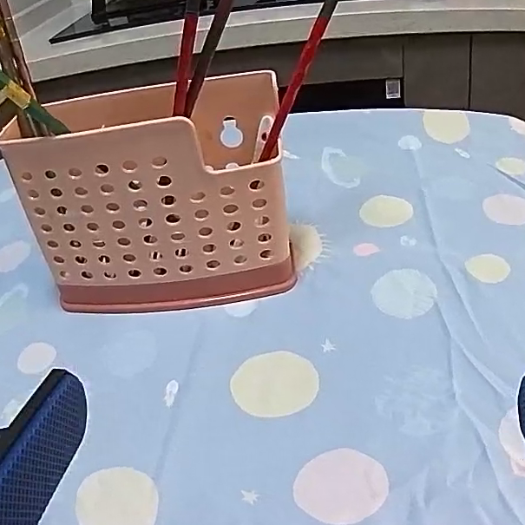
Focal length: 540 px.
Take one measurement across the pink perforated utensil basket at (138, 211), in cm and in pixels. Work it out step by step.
Actual span ≈ 15.8 cm
Opposite edges: (133, 89), (165, 309)
Span in the image = sqrt((165 - 133)^2 + (309 - 89)^2) = 222 px
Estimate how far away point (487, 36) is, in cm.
83.8
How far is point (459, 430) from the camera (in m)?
0.276
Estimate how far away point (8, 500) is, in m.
0.067
